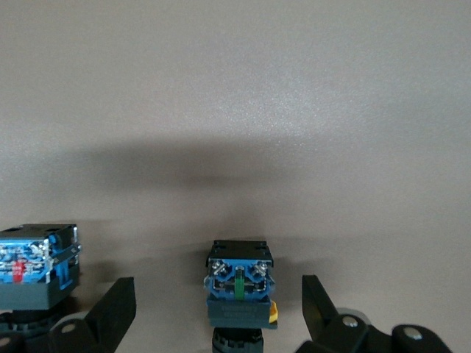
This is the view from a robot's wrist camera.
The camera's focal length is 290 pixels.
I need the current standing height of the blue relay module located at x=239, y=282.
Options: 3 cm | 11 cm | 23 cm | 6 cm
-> 3 cm
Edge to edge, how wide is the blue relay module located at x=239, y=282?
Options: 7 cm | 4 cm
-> 4 cm
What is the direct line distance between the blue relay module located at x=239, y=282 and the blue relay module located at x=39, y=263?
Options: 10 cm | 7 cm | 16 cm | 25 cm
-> 10 cm
